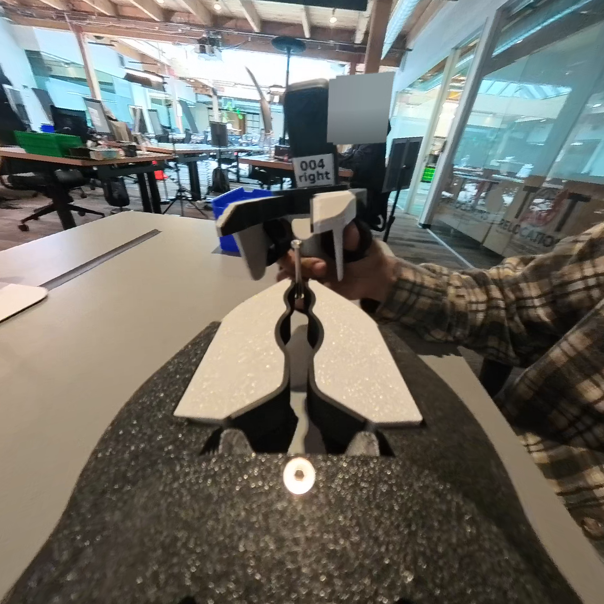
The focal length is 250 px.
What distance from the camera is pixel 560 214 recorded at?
1978 millimetres

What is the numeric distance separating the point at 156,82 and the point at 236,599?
3399 millimetres

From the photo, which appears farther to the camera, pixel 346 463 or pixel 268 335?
pixel 268 335

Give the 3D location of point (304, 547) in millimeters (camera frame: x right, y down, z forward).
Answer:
(0, 40, 41)

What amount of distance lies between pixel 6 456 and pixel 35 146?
253.6 cm

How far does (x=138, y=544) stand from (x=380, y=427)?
0.051m

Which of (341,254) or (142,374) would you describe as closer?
(341,254)

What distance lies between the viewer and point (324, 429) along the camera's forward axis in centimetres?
7.6

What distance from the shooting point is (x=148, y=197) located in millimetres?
2912

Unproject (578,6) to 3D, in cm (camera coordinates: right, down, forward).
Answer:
(210.0, -224.8, 192.6)

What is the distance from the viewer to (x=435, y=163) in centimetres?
423.3

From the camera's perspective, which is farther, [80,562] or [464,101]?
[464,101]

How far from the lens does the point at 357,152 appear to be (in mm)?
1631

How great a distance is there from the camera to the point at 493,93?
2.778m

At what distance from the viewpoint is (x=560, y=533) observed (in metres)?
0.177

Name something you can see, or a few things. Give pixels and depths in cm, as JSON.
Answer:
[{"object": "plaid sleeve", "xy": [490, 310], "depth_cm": 30.8}, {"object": "grey table", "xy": [98, 294], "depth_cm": 37.0}]

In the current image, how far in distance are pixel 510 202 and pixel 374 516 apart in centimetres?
332.1

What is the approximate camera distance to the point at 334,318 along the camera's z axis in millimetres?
98
